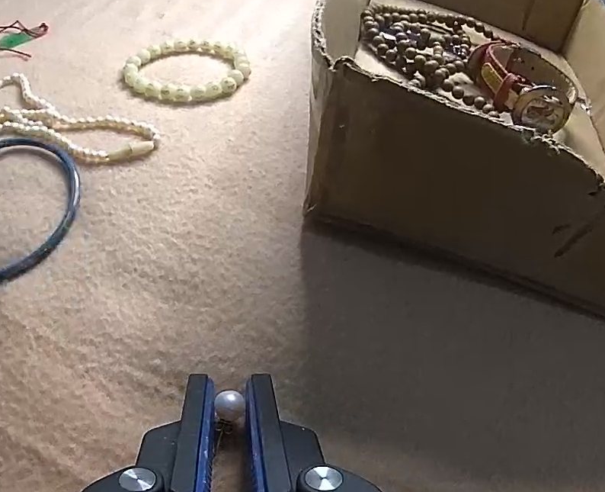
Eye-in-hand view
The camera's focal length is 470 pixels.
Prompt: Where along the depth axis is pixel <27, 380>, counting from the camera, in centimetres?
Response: 11.7 centimetres.

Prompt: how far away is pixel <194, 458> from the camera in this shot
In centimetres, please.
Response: 8.2 centimetres.

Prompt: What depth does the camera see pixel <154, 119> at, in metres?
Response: 0.192 metres.

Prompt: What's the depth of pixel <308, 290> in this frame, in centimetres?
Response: 15.0 centimetres.

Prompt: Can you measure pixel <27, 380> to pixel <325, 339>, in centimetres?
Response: 9.1 centimetres.

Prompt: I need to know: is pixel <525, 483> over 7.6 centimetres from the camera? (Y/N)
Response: Y.

